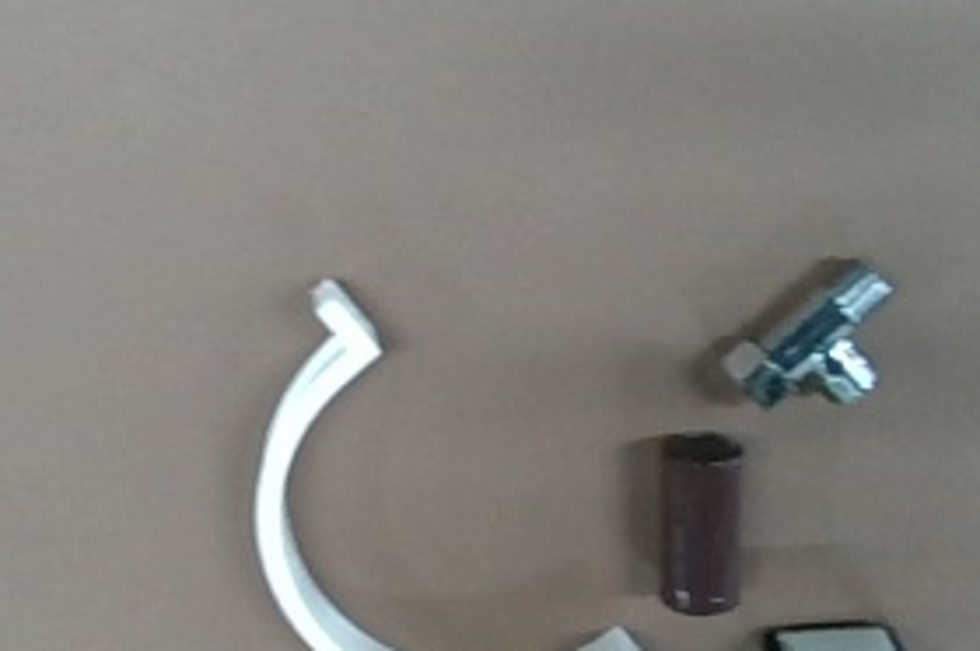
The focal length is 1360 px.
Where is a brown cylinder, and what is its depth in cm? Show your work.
Pixel: (701, 463)
Endpoints: (703, 432), (703, 614)
Apparent size = 614 - 432 = 182 px
Real size ~ 6.6 cm
Depth = focal length * real size / apparent size = 1360 * 6.6 / 182 = 49.3 cm
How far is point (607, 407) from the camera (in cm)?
49.1
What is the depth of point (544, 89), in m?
0.450
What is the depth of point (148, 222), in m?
0.466
